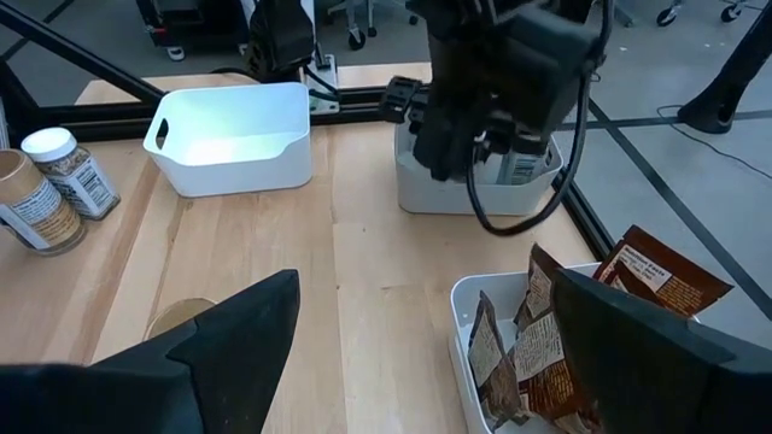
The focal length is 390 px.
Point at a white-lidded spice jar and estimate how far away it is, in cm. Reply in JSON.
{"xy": [65, 162], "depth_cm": 42.2}
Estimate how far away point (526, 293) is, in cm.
34.9
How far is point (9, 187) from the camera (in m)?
0.374
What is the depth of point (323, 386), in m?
0.352
